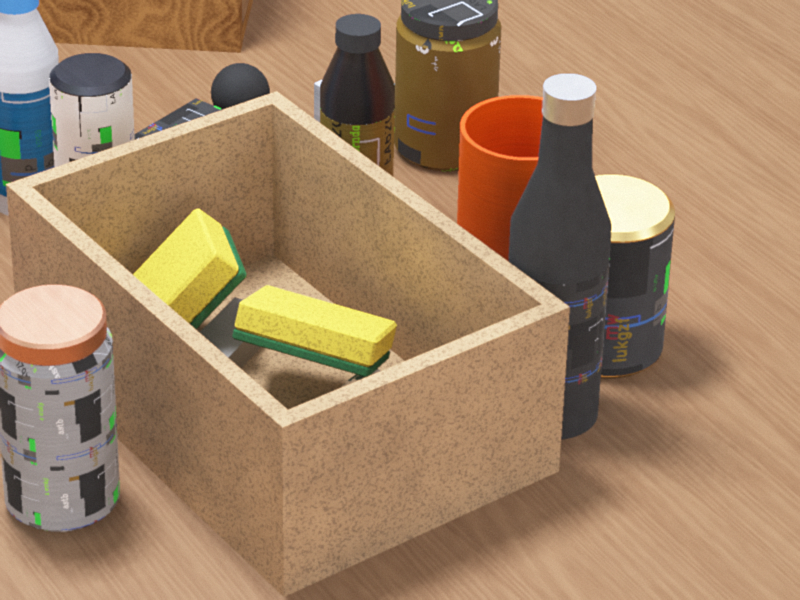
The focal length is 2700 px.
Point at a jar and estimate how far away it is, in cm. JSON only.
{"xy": [57, 409], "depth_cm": 150.9}
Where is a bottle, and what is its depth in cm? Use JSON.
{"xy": [568, 238], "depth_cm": 156.7}
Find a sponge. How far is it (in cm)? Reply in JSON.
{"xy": [315, 330], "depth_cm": 161.0}
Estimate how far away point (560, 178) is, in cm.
155.7
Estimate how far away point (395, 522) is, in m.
1.551
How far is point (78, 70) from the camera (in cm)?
174.0
